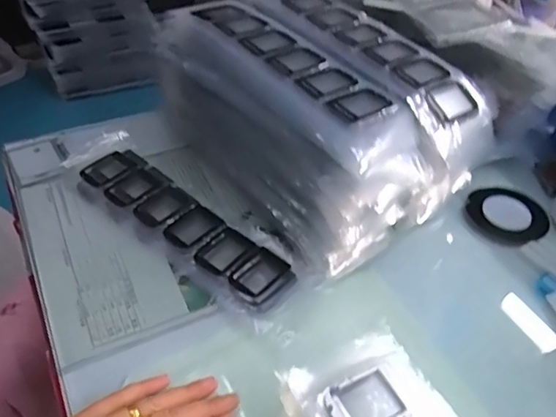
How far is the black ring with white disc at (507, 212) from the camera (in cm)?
52.6
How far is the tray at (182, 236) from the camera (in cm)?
48.7
